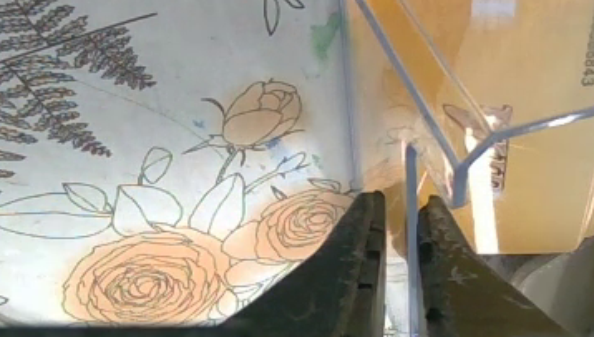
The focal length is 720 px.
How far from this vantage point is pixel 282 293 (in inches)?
3.68

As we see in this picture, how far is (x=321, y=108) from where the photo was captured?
162 millimetres

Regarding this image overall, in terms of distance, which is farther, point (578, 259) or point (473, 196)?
point (578, 259)

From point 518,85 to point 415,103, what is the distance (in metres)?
0.022

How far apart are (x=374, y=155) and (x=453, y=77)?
1.40 inches

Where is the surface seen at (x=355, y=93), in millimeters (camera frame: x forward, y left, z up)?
(160, -14, 17)

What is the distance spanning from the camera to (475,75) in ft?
0.461

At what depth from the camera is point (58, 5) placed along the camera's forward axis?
132mm

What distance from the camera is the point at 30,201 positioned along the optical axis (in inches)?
6.32

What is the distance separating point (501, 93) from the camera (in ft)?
0.471

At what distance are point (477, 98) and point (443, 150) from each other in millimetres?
13

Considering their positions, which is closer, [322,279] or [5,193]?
[322,279]

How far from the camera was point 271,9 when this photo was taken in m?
0.142

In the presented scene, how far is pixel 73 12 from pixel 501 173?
9.6 cm

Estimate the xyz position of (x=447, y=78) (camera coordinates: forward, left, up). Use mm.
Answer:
(140, -30, 18)

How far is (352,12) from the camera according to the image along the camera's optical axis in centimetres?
14.0

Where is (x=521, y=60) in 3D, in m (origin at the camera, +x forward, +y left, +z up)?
(0.138, -0.045, 0.022)

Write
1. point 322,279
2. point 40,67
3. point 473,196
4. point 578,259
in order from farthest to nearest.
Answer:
point 578,259, point 473,196, point 40,67, point 322,279

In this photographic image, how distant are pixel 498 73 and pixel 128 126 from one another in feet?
0.251

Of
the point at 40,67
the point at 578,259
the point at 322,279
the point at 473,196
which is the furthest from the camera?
the point at 578,259

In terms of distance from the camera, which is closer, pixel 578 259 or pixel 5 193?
pixel 5 193

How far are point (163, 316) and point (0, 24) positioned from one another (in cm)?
9.3

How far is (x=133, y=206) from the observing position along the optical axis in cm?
16.9
